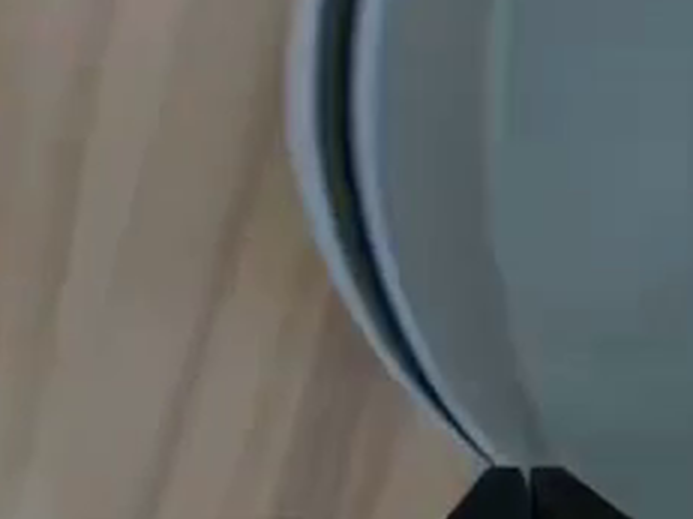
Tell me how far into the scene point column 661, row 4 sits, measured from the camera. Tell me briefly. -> 7.8 inches from the camera.
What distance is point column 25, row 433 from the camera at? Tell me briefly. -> 7.9 inches.
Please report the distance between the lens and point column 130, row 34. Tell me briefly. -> 7.8 inches from the camera.
